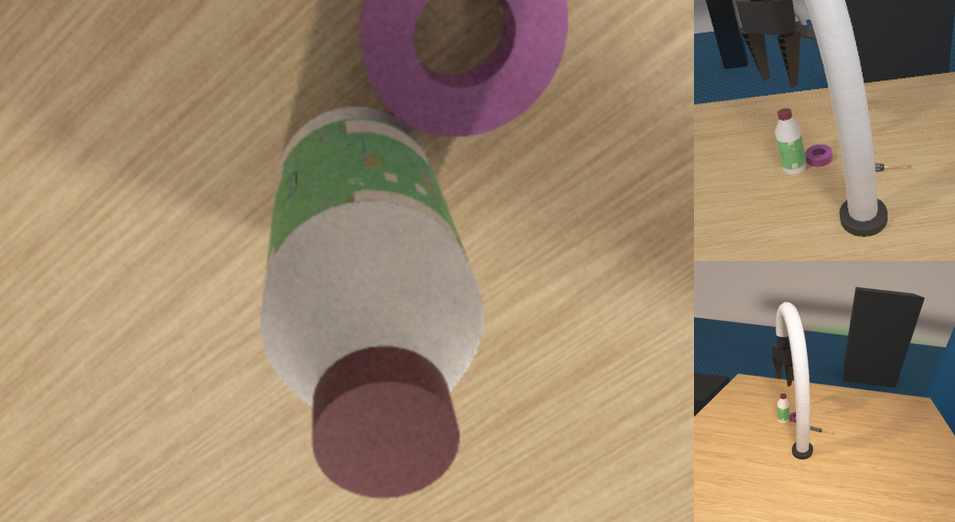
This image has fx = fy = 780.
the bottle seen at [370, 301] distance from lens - 0.173 meters
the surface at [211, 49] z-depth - 0.269 meters
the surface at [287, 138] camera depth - 0.284 meters
